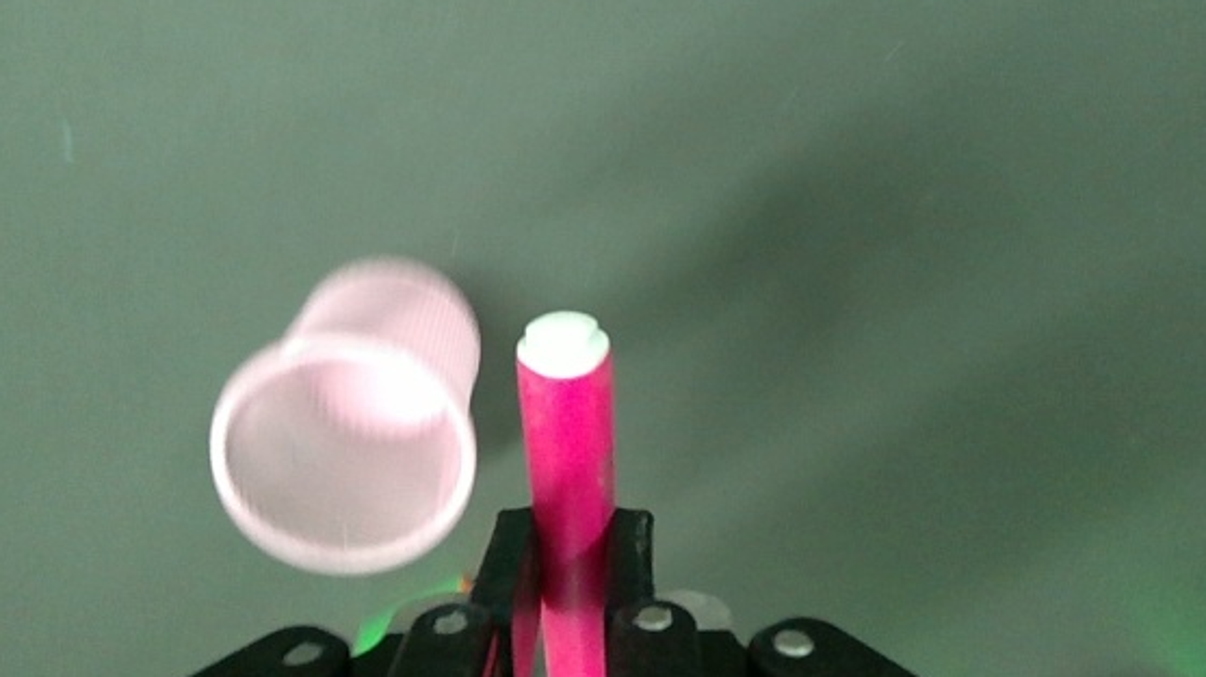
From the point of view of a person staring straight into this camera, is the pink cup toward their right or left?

right

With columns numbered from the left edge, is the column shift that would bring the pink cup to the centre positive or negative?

positive

